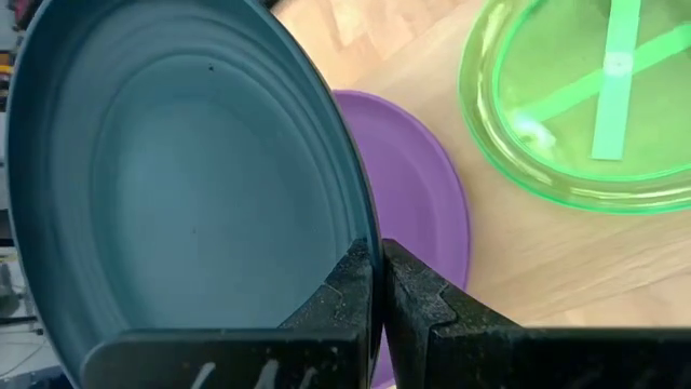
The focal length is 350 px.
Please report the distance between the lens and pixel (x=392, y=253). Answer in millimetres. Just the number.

93

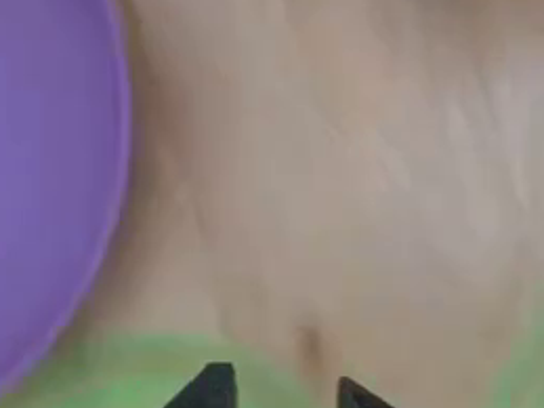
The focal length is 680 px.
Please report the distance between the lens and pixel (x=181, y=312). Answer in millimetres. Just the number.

212

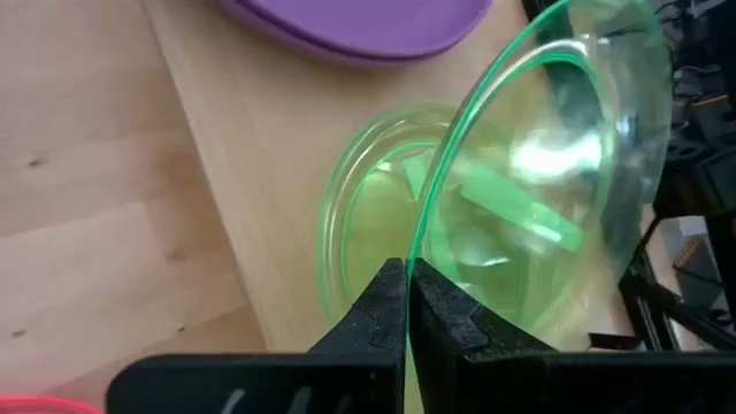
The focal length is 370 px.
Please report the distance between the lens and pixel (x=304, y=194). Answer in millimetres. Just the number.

160

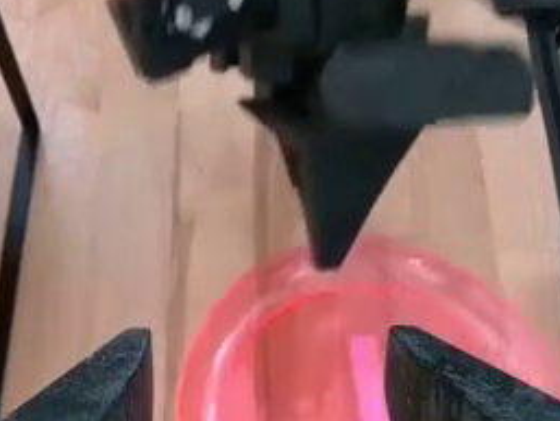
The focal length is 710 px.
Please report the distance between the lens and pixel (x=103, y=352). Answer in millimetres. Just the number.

93

